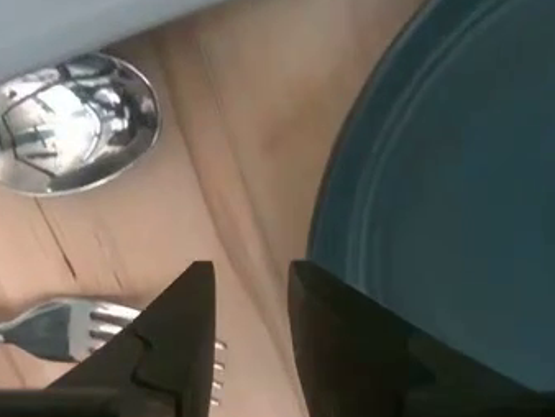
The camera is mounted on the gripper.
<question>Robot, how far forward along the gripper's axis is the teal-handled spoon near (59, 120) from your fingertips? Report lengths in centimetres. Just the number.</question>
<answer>4</answer>
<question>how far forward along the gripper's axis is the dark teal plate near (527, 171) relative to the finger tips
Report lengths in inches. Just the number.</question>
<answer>2</answer>
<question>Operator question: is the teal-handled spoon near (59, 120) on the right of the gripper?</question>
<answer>No.</answer>
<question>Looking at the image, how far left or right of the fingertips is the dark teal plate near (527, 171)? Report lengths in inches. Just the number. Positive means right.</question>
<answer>3</answer>
